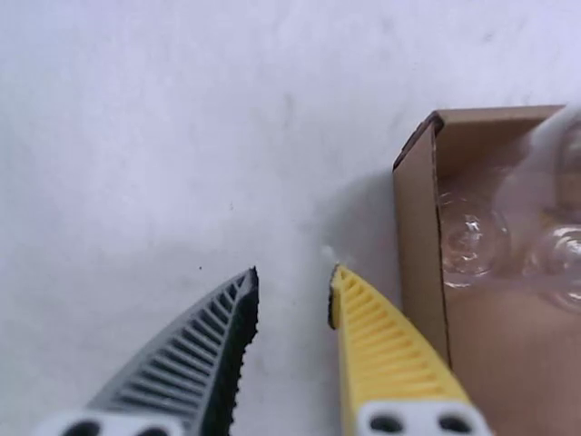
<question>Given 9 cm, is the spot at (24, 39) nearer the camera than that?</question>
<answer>No.</answer>
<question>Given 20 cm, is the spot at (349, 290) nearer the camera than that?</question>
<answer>Yes.</answer>
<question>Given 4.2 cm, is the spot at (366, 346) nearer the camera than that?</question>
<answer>No.</answer>
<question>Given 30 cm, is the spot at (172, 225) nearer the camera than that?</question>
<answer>Yes.</answer>
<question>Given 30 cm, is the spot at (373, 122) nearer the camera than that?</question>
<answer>Yes.</answer>
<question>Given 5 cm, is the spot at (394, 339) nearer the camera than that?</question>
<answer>No.</answer>
